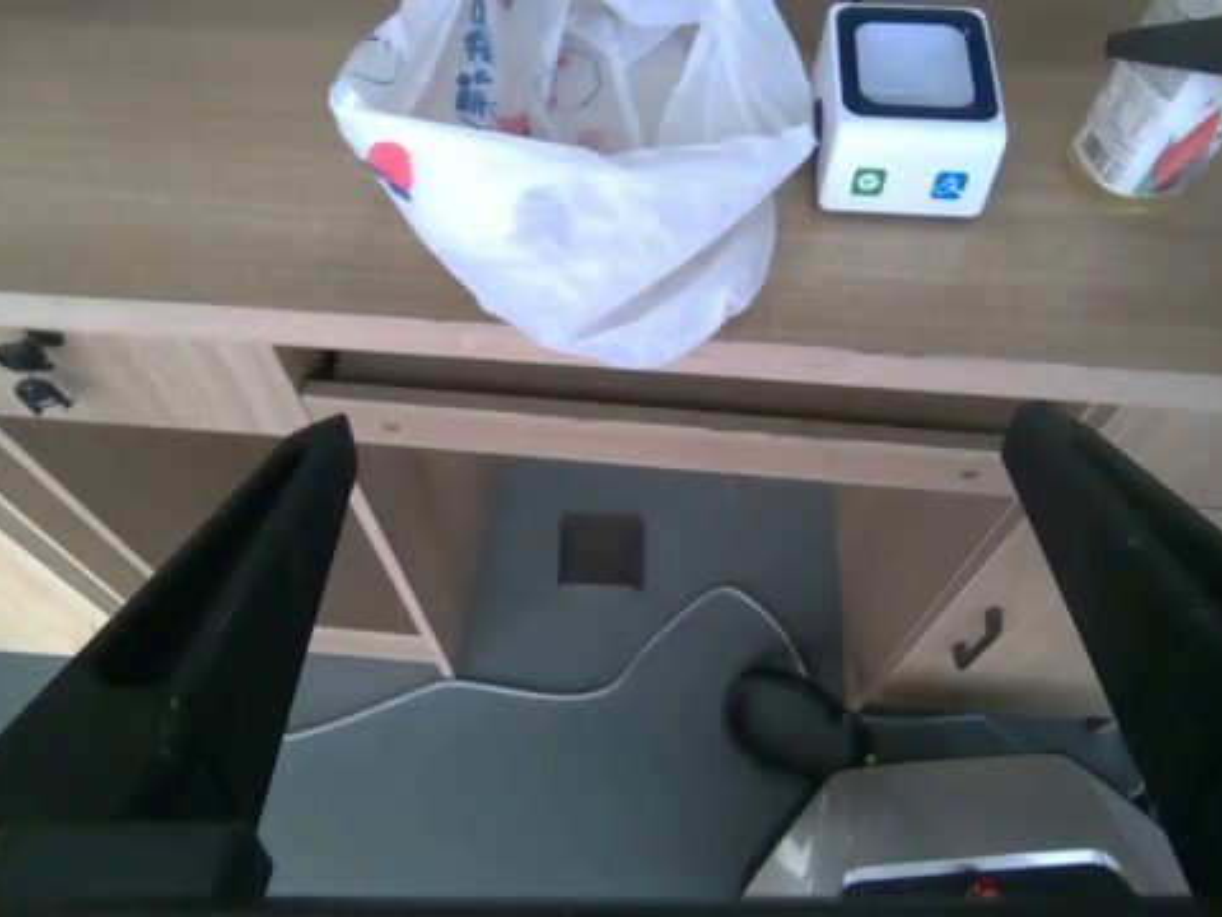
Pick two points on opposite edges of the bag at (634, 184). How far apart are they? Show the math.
Physical size ≈ 21.0 cm
Endpoints: (380, 184), (780, 184)
Size in the image = 780 − 380 = 400 px
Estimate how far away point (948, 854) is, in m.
0.75
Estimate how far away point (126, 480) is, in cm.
82.0
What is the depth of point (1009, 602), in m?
0.72
